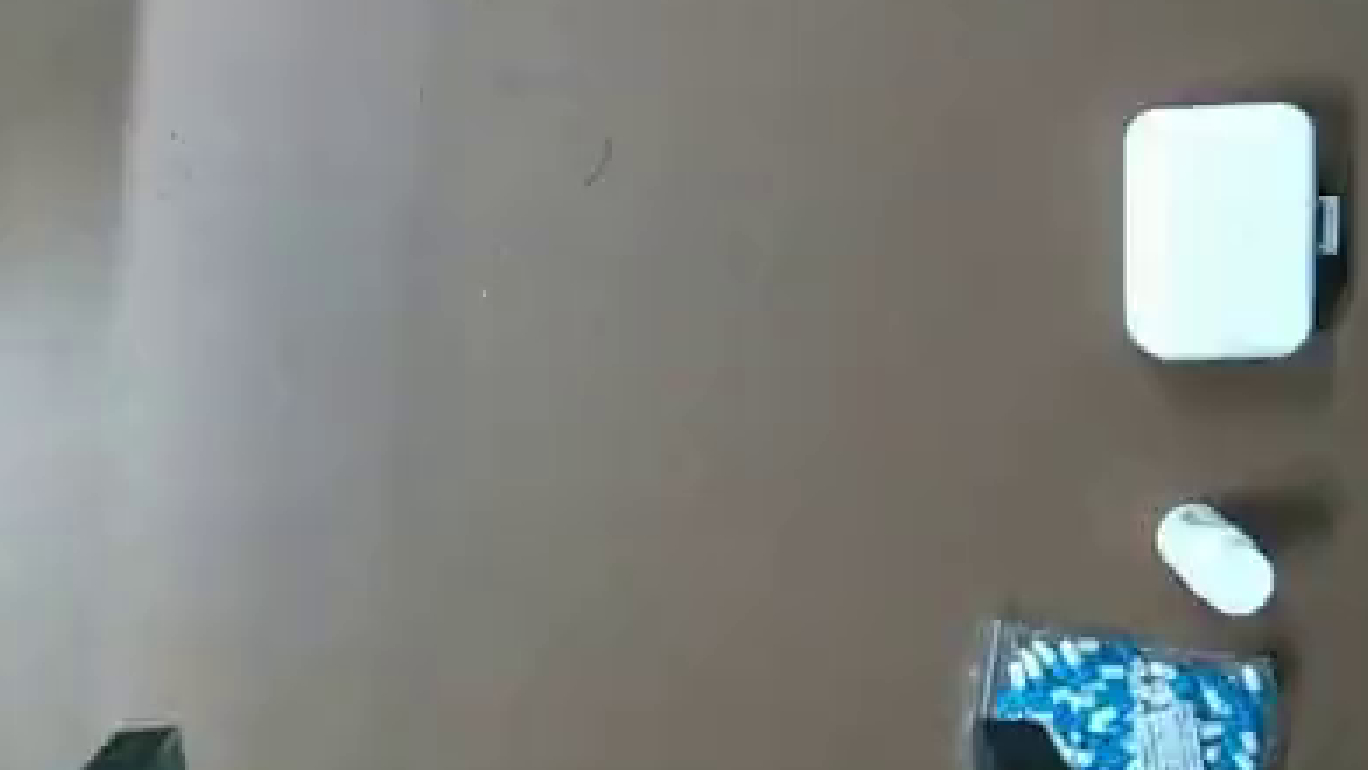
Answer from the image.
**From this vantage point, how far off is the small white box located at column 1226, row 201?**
I'd estimate 56.8 cm.

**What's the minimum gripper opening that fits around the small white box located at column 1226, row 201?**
Somewhere near 7.7 cm.

